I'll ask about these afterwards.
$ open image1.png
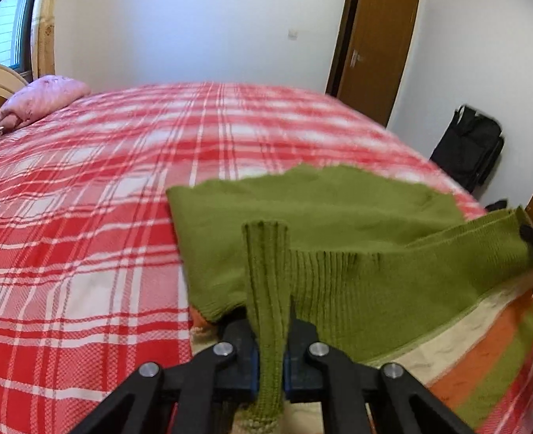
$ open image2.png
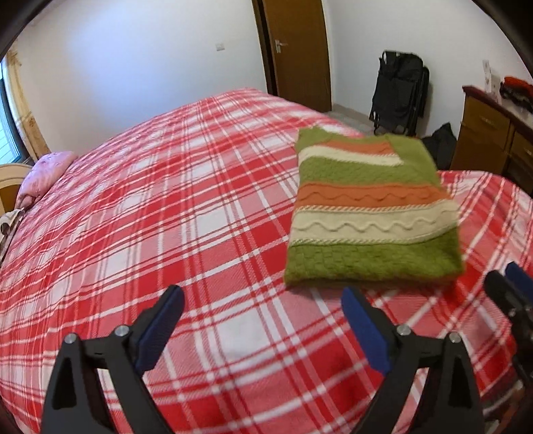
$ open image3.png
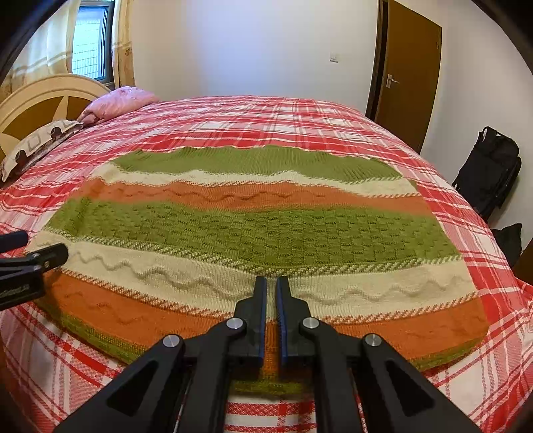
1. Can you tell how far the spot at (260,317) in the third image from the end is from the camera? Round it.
8 cm.
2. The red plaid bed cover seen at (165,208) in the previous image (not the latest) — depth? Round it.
33 cm.
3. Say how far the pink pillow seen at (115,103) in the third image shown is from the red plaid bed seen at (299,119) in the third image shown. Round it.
124 cm.
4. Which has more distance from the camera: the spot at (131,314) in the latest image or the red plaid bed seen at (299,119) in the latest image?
The red plaid bed seen at (299,119) in the latest image.
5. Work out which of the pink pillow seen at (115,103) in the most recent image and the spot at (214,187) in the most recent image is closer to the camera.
The spot at (214,187) in the most recent image.
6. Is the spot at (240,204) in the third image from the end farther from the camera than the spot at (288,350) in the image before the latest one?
Yes.
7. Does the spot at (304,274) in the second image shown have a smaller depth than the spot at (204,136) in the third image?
Yes.
